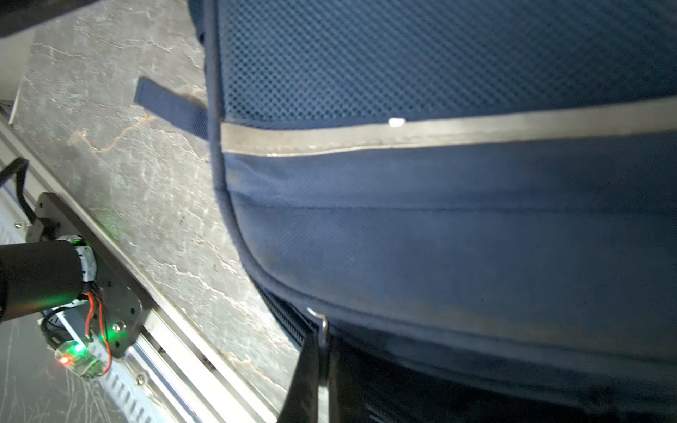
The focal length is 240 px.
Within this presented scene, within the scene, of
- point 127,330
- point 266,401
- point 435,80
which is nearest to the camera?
point 435,80

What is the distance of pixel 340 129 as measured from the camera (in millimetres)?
70

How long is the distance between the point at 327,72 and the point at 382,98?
18 millimetres

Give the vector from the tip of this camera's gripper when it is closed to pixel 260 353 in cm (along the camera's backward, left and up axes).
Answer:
(-10.2, 5.3, -6.0)

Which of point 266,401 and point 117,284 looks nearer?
point 266,401

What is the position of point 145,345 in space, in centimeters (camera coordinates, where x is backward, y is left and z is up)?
(-23.8, 18.1, -12.7)

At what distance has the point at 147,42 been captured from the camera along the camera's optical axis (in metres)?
0.233

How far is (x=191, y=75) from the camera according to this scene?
0.711 ft

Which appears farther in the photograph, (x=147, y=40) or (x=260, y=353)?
(x=147, y=40)

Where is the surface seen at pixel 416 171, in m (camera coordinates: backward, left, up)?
(-0.065, -0.025, 0.010)

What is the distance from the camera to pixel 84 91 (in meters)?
0.265

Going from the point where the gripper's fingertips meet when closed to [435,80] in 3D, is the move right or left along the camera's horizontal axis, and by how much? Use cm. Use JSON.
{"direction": "right", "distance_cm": 3.0}

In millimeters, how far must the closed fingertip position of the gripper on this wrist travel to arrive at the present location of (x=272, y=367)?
127

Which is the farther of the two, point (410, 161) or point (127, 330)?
point (127, 330)

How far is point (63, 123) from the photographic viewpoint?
0.912 ft

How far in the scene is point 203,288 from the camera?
21.5 cm

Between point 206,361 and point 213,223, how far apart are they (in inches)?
4.69

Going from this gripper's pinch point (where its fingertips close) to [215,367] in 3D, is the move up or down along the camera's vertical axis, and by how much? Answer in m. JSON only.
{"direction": "down", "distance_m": 0.082}

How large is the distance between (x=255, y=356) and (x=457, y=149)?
0.209 m

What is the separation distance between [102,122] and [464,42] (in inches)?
13.46

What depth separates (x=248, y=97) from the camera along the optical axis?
80 millimetres

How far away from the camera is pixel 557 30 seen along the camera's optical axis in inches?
2.15

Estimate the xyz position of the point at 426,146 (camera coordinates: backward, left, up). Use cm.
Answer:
(-6.3, -2.7, 1.6)

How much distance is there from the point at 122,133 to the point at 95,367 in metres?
0.222

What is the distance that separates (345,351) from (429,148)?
0.066 metres

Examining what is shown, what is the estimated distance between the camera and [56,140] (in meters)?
0.282

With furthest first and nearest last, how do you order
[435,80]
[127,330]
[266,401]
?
[127,330] → [266,401] → [435,80]
